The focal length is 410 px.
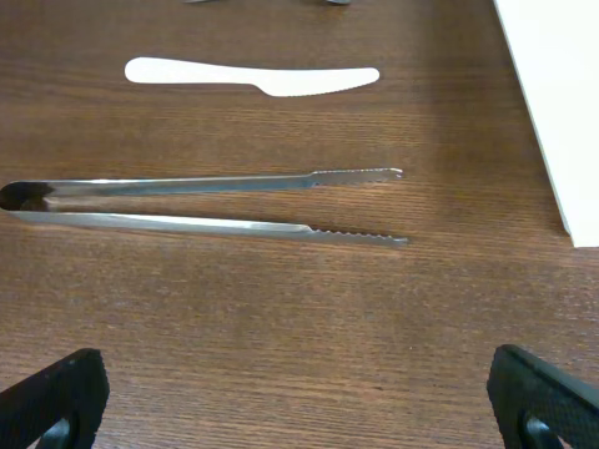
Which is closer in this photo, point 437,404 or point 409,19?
point 437,404

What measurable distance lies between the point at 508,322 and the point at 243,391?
0.411ft

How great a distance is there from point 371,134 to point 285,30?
112mm

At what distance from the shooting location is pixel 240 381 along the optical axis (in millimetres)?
186

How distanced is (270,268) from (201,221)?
4.9 centimetres

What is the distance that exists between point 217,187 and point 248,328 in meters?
0.085

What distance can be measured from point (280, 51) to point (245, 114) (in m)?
0.058

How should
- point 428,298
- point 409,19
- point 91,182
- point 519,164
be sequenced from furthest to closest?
point 409,19 → point 91,182 → point 519,164 → point 428,298

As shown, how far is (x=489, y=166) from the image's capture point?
0.223m

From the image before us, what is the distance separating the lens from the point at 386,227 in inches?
8.38

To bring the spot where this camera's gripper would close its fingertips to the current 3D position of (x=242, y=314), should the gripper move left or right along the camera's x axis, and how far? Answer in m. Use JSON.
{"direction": "left", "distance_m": 0.028}

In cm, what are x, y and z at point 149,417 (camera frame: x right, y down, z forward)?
(-6.8, 8.8, 18.3)

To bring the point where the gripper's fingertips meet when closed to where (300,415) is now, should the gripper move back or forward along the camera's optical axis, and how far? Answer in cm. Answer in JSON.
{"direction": "forward", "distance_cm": 8.2}

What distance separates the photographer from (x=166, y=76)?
0.282 meters

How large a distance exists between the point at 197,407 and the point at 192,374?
0.015 metres

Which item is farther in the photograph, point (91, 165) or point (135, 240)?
point (91, 165)

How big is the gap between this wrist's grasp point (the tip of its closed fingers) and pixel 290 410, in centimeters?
9.6

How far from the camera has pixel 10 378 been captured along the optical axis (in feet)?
0.650

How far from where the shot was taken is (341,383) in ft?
0.594

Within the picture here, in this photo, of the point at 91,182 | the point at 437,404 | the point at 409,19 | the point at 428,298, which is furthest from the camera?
the point at 409,19

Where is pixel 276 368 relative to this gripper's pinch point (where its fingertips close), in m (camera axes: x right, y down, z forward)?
(-0.010, 0.033, 0.092)

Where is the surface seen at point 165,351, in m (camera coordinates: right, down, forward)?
(-0.065, 0.061, 0.196)

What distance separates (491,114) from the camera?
0.238m

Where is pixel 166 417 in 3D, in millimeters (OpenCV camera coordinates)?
(-60, 87, 183)

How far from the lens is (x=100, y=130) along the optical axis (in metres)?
0.267

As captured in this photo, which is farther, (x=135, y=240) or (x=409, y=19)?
(x=409, y=19)

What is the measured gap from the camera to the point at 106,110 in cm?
27.5
